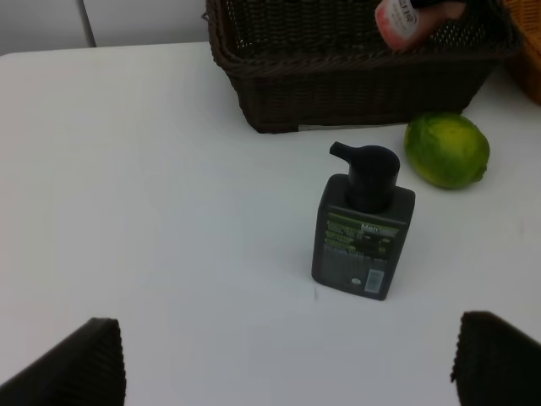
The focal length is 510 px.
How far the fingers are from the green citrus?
about 37.7 cm
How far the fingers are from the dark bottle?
about 23.7 cm
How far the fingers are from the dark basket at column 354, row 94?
about 40.8 cm
